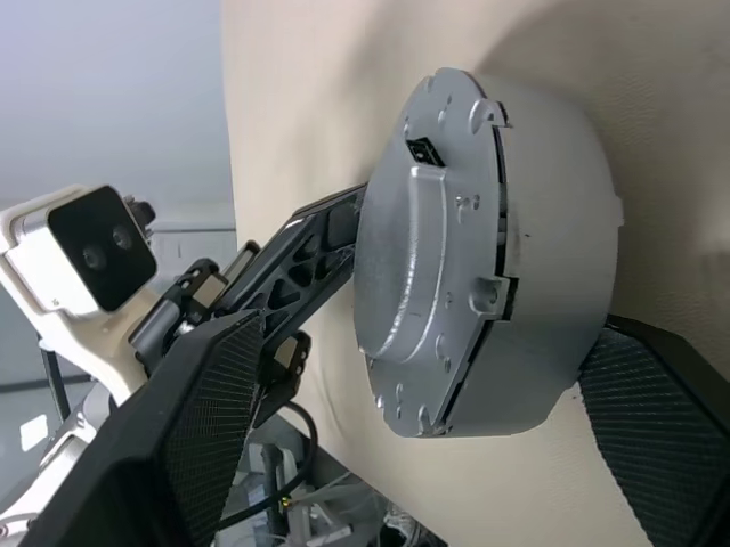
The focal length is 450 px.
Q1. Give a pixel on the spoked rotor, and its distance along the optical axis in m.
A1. I don't see the spoked rotor anywhere in the frame.

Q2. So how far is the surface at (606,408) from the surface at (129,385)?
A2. Best guess: 0.145 meters.

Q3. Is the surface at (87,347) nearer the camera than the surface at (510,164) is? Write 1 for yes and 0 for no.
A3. 0

